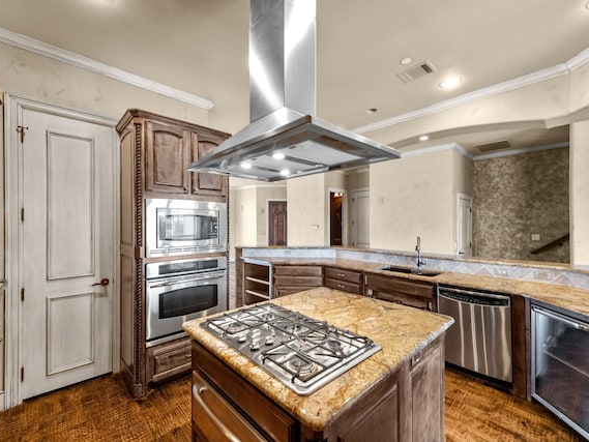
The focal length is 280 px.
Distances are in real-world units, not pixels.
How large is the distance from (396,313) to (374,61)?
221 centimetres

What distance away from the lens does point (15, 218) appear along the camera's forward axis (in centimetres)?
229

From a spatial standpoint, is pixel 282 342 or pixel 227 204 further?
pixel 227 204

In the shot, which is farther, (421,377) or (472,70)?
(472,70)

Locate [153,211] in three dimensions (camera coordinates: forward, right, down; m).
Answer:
(2.40, -1.18, -0.08)

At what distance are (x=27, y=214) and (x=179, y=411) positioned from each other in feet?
6.57

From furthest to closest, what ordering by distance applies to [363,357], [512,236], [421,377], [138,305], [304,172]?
[512,236] > [138,305] > [304,172] > [421,377] > [363,357]

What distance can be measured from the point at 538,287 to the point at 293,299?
2191 millimetres

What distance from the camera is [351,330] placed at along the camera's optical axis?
56.3 inches

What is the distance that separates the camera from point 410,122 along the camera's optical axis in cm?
370

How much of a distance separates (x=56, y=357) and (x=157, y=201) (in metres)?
1.60

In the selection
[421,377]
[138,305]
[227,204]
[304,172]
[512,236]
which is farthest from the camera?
[512,236]

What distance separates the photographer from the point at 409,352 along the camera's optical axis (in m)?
1.17

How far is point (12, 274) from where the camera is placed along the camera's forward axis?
2.29 m

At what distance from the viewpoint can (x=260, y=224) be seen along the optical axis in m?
9.18

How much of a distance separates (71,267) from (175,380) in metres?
1.38

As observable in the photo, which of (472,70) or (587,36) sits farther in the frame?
(472,70)

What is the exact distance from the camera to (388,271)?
316cm

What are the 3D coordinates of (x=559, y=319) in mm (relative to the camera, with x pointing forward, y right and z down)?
(1921, 1927, 713)

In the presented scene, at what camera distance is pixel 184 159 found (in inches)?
102

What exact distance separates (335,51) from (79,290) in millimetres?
3104

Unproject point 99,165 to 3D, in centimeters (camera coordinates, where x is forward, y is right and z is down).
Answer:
(269, -182, -53)

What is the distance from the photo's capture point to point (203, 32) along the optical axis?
2175 mm
